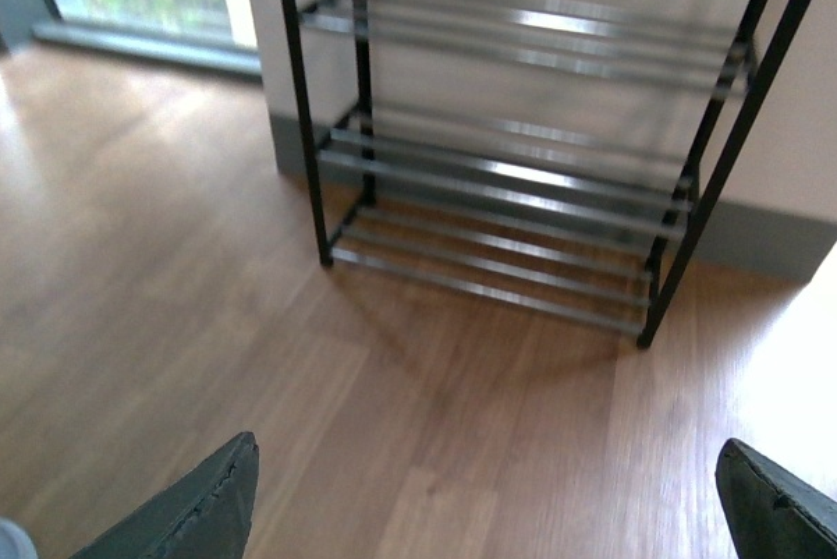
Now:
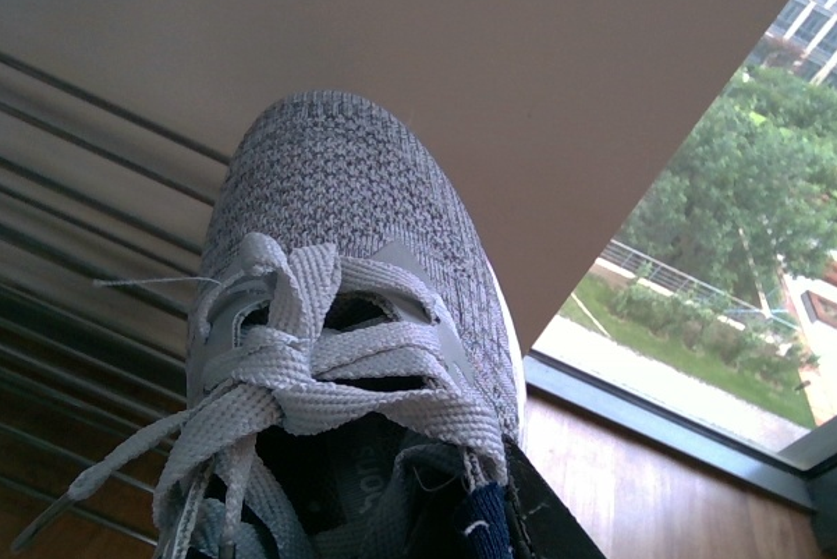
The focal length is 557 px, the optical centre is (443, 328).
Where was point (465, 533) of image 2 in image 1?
on the gripper
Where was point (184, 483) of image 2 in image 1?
on the gripper
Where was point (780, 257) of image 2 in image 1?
out of view
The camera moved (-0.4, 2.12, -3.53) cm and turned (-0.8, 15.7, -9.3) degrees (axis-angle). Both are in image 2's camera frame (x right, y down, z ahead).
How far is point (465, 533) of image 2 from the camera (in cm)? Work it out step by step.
In image 1: it moves with the camera, so can't triangulate
Depth: about 7.0 cm
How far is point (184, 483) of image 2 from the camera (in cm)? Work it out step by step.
In image 1: it moves with the camera, so can't triangulate
Depth: about 8.4 cm
